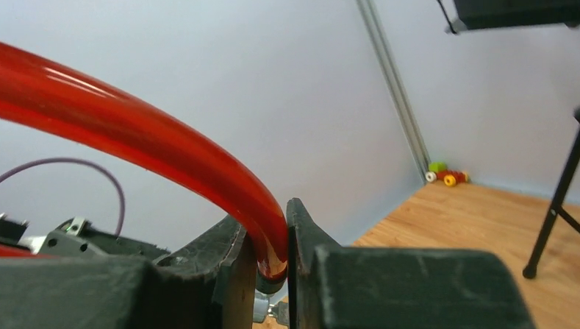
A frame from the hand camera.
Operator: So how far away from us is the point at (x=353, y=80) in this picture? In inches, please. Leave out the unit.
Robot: 33.4
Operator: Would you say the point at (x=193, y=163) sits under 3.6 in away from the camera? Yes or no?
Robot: Yes
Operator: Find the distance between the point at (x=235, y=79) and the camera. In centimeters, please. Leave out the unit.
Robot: 72.5
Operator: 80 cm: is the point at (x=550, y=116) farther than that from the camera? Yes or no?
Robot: No
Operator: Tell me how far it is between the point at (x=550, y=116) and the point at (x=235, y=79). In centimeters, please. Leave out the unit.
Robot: 64.2
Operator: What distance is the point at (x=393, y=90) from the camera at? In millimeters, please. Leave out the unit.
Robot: 890
